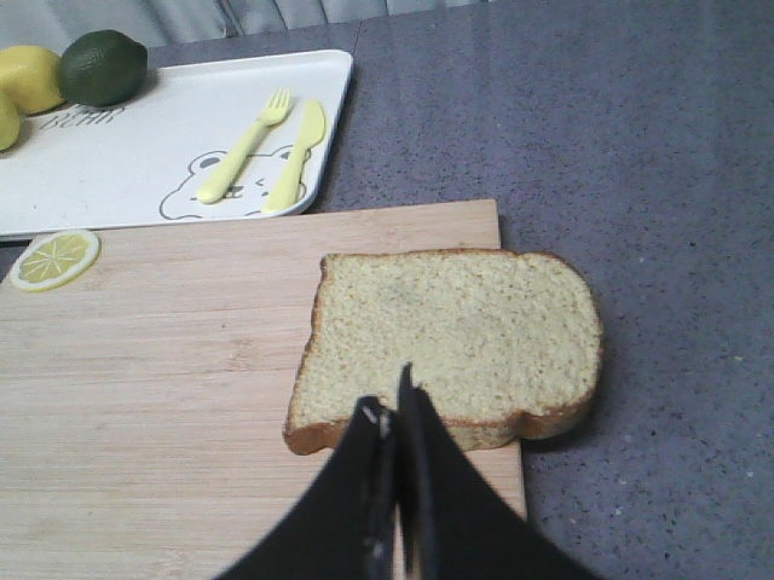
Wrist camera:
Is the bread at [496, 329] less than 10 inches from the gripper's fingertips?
yes
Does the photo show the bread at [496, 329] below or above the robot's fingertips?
above
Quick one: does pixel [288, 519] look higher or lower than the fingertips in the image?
lower
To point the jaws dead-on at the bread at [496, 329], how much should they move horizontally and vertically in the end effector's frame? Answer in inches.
2.0 inches to the right; 2.1 inches down
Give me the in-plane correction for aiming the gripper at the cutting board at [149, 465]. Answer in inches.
4.5 inches to the left; 4.4 inches down
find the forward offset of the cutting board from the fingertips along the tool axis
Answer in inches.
approx. 5.3 inches
